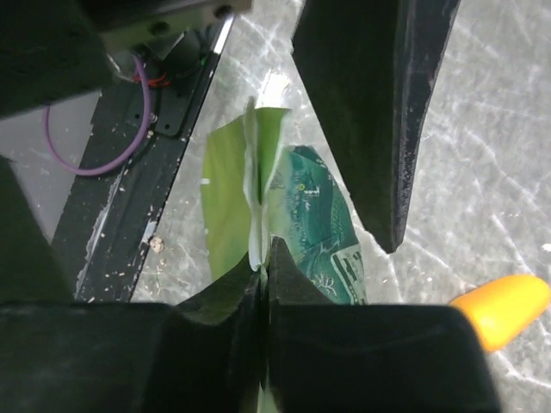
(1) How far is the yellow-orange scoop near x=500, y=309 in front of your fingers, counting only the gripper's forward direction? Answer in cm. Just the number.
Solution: 5.9
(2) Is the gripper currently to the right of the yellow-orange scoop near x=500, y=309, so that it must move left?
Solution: No.
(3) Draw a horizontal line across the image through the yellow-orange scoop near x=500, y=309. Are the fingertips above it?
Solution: Yes.
